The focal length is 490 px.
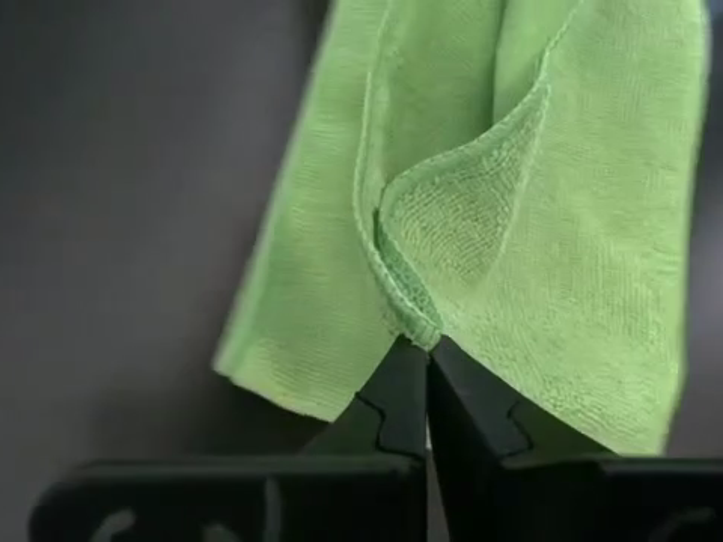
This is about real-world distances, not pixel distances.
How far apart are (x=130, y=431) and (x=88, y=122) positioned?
0.319 feet

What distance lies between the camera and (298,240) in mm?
146

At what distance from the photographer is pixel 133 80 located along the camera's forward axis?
16.3cm

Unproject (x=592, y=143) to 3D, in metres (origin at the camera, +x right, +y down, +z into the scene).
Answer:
(0.081, -0.044, 0.167)

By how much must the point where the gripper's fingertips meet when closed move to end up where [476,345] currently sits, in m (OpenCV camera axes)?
(0.020, 0.002, 0.036)

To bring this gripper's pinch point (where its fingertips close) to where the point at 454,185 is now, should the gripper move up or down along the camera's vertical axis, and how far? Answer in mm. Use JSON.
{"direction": "up", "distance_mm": 46}

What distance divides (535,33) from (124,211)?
0.149 m

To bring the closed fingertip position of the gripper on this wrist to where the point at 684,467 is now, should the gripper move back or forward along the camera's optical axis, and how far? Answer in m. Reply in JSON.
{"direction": "back", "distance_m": 0.075}

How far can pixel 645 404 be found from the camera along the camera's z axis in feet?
0.502

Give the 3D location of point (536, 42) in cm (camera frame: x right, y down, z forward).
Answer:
(6.1, -7.9, 16.6)

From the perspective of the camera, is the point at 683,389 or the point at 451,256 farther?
the point at 683,389

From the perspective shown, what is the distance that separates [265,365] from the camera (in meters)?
0.143

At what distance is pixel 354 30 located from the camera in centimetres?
16.3

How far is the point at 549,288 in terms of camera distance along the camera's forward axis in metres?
0.155

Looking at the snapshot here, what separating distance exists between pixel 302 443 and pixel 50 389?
7.6cm

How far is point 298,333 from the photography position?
0.468ft

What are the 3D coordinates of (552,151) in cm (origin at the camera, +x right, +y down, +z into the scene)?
(6.4, -4.0, 16.2)

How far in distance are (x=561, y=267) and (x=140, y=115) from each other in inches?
5.75

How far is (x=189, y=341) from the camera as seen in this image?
154mm

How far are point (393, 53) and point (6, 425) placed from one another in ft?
0.529

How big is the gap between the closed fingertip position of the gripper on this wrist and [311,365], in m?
0.043

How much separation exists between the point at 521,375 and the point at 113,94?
157 millimetres

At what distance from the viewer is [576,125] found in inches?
6.53

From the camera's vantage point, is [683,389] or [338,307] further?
[683,389]
